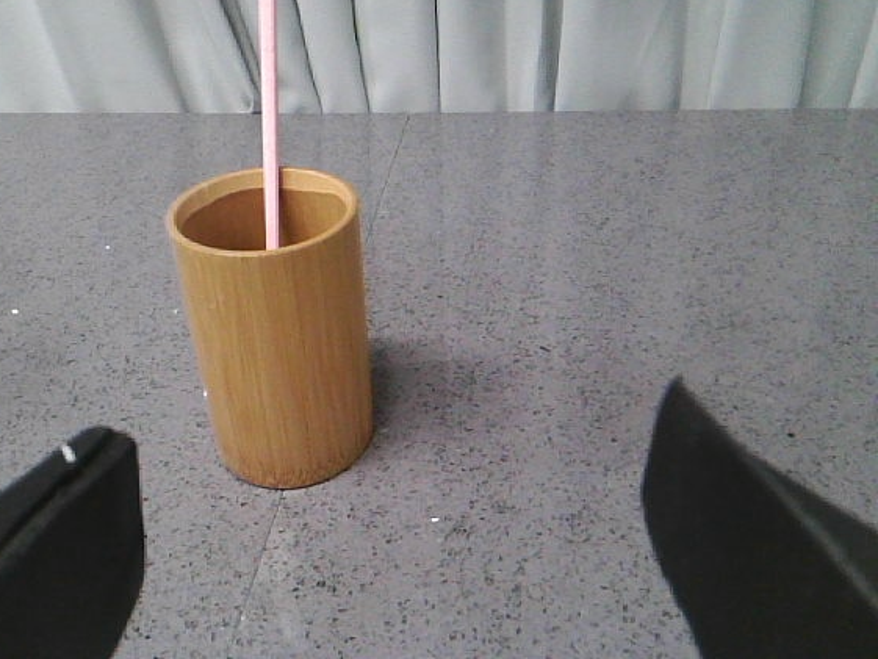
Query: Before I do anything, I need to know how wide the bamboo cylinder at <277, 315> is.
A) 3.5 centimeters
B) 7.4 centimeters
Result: B
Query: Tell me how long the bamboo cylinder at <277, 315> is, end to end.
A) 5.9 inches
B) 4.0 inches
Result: A
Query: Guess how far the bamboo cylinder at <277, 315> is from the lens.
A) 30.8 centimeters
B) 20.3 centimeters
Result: A
